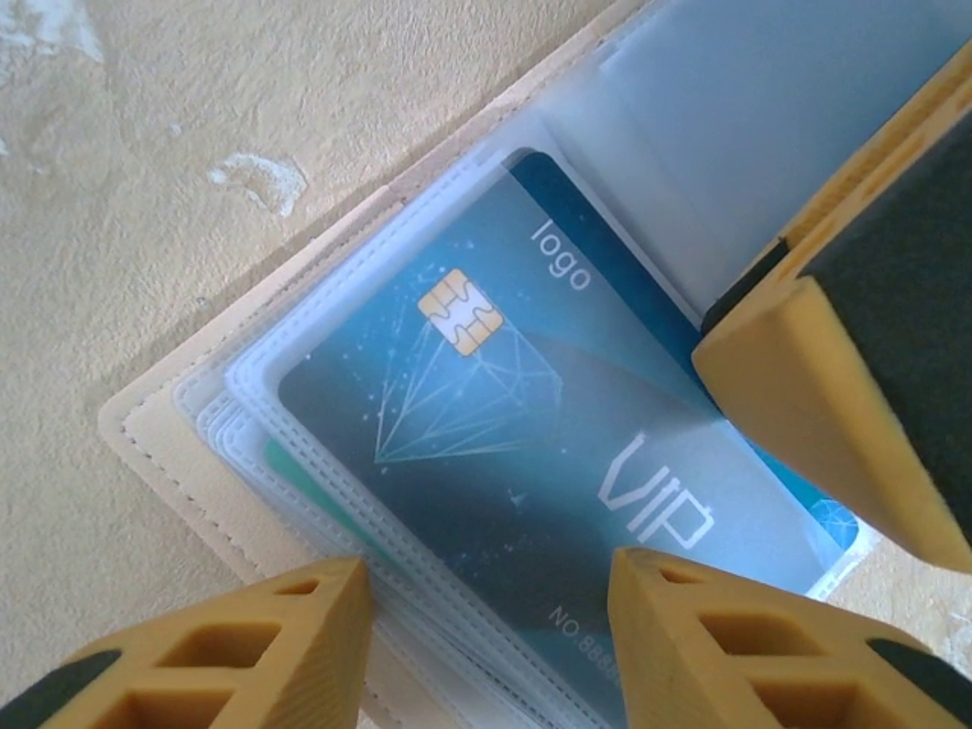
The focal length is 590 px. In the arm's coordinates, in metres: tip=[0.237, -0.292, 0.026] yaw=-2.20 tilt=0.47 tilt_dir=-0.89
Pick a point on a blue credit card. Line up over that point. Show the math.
Blue credit card: at (511, 395)
Going straight down, the gripper lands at: (480, 565)
Error right in the image ≈ 0.004 m
Error up in the image ≈ 0.028 m
Image right, in the arm's axes = (cos(yaw), sin(yaw)) = (cos(-2.20), sin(-2.20)) = (-0.589, -0.808)
Image up, in the arm's axes = (-sin(yaw), cos(yaw)) = (0.808, -0.589)
Move = error right · image right + error up · image up = 0.004 · (-0.589, -0.808) + 0.028 · (0.808, -0.589) = (0.020, -0.020) m
New position = tip + move = (0.237, -0.292) + (0.020, -0.020) = (0.257, -0.312) m
Length of the move = √(0.020² + (-0.020)²) = 0.028 m
Lined up before moving (within 0.02 m)? 0.028 ≥ 0.02, so no
